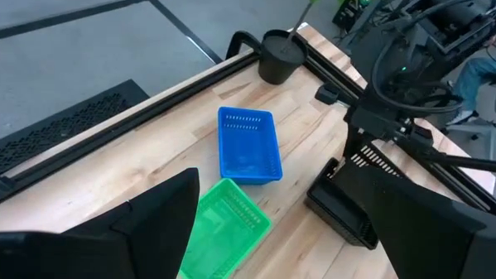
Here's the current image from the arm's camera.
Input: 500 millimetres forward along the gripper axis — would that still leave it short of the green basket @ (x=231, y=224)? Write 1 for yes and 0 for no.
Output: 0
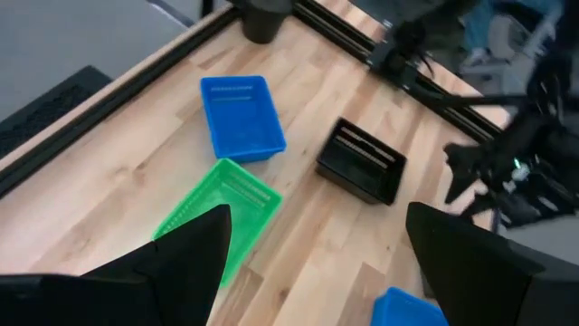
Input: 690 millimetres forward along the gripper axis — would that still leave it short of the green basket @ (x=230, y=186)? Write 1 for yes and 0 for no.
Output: 0
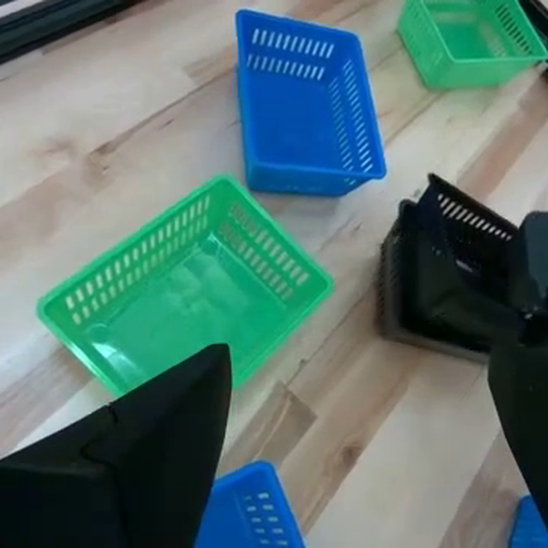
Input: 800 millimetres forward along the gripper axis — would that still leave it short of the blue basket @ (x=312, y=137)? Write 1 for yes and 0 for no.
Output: 0
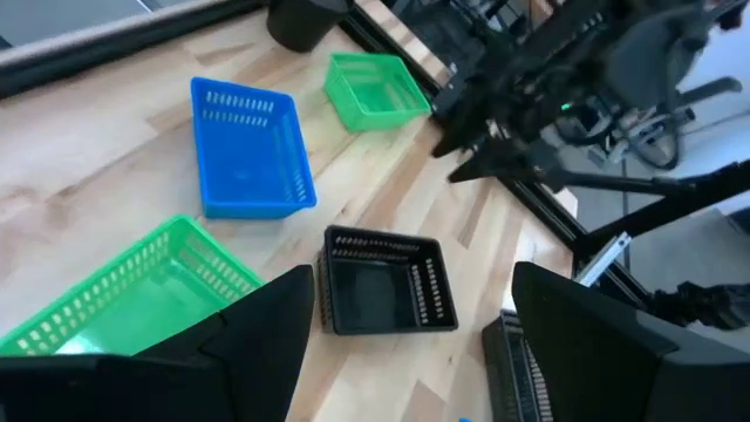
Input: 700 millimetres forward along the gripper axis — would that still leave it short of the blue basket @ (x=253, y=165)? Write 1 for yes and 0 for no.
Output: 0
